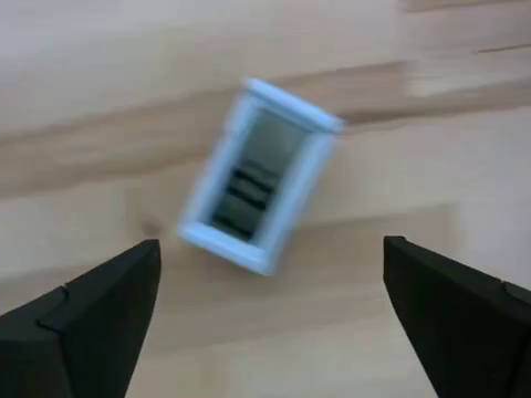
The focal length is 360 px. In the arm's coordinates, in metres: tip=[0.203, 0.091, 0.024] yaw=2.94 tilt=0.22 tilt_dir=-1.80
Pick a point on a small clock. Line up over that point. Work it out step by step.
Small clock: pixel (273, 149)
Going straight down, the gripper lands at: (272, 230)
Offset right in the image ≈ 0.000 m
Offset up in the image ≈ 0.032 m
Image right, in the arm's axes = (cos(yaw), sin(yaw)) = (cos(2.94), sin(2.94)) = (-0.980, 0.200)
Image up, in the arm's axes = (-sin(yaw), cos(yaw)) = (-0.200, -0.980)
Move = offset right × image right + offset up × image up = 0.000 × (-0.980, 0.200) + 0.032 × (-0.200, -0.980) = (-0.006, -0.031) m
Goal = tip + move = (0.203, 0.091) + (-0.006, -0.031) = (0.197, 0.060) m
Distance to move = √((-0.006)² + (-0.031)²) = 0.032 m
Lined up already (within 0.02 m)? 0.032 ≥ 0.02, so no
